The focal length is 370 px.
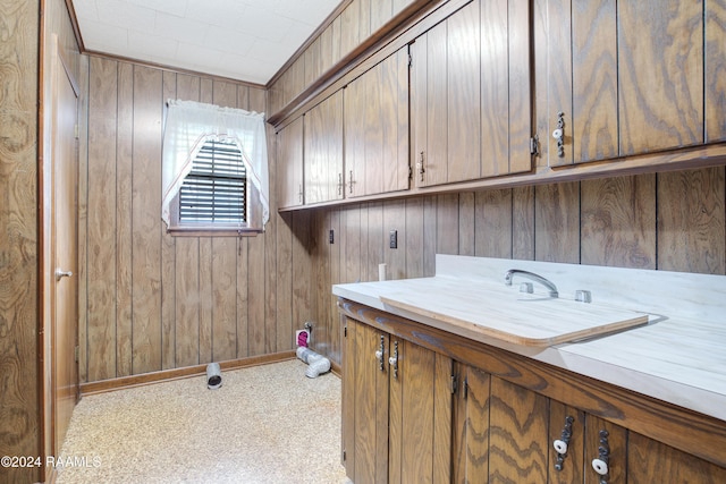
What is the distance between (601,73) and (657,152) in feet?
0.91

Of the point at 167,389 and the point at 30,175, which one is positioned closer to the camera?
the point at 30,175

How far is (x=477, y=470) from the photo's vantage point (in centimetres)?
107

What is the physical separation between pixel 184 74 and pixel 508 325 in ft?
11.3

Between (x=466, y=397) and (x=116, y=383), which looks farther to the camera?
(x=116, y=383)

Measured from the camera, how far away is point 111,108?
2.99 m

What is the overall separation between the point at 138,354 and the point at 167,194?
138 centimetres

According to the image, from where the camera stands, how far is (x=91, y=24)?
255 centimetres

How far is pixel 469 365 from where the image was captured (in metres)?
1.11

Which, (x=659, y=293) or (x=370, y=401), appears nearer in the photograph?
(x=659, y=293)

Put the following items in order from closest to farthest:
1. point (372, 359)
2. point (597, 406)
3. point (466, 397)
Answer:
point (597, 406)
point (466, 397)
point (372, 359)

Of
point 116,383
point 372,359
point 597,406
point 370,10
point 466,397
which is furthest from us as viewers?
point 116,383

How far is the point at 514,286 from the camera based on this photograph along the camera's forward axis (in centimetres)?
161

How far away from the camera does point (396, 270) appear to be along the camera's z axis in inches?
95.6

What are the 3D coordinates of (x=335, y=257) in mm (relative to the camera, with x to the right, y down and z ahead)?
(-247, 141, 3252)

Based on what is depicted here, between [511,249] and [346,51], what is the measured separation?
5.11ft

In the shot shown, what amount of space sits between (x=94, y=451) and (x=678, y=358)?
2774mm

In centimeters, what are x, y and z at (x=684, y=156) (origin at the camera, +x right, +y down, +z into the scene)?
(79, -21, 90)

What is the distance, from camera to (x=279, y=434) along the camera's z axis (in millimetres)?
2287

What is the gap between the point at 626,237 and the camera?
1.27 metres

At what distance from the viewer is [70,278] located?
2.52m

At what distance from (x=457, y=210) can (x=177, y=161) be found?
98.0 inches

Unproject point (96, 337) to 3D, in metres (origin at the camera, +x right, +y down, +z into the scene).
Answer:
(-2.15, 0.77, 2.96)
